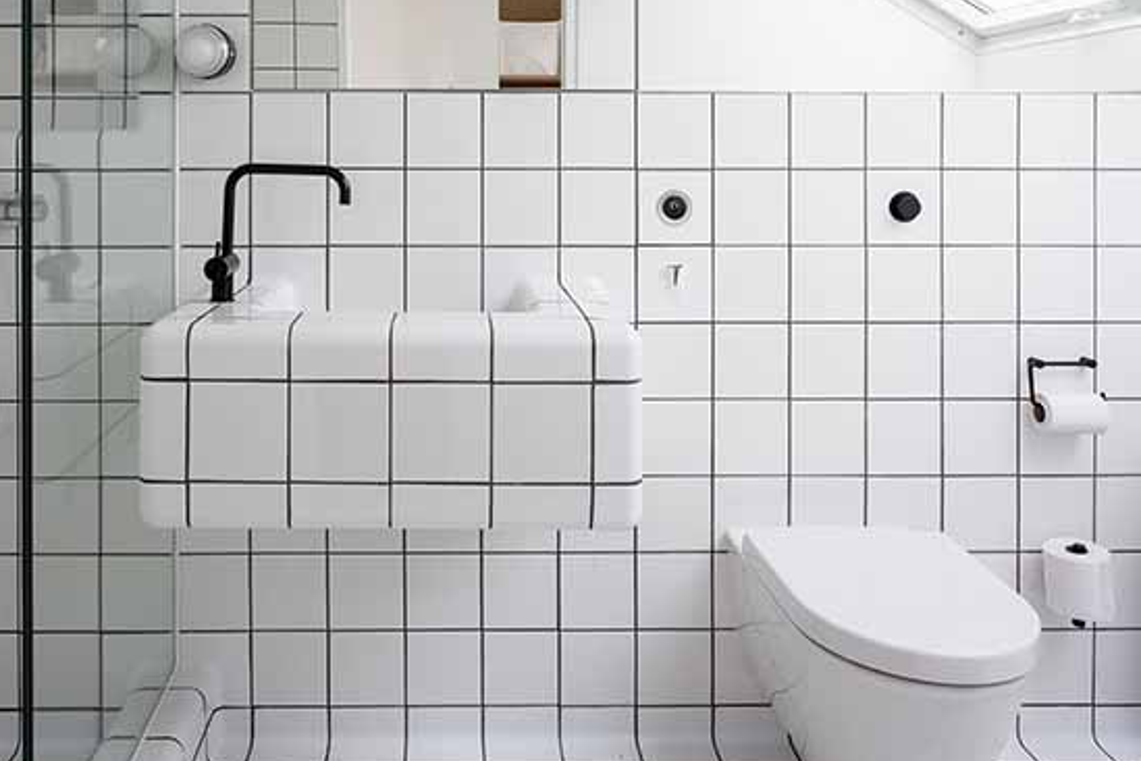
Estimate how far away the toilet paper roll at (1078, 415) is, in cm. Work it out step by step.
Endpoints: (1042, 411), (1110, 411)
Physical span ~ 12.4 cm
Apparent span = 1110 - 1042 = 68 px
Focal length ~ 1260 px
Distance from the camera = focal length * physical span / apparent span = 1260 * 12.4 / 68 = 229.8 cm
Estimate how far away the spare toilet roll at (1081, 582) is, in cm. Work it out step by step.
Endpoints: (1077, 538), (1077, 624)
Physical span ~ 15.6 cm
Apparent span = 624 - 538 = 86 px
Distance from the camera = focal length * physical span / apparent span = 1260 * 15.6 / 86 = 228.6 cm
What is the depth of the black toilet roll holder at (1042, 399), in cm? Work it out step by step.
Endpoints: (1027, 396), (1104, 396)
Physical span ~ 14.4 cm
Apparent span = 1104 - 1027 = 77 px
Distance from the camera = focal length * physical span / apparent span = 1260 * 14.4 / 77 = 235.6 cm
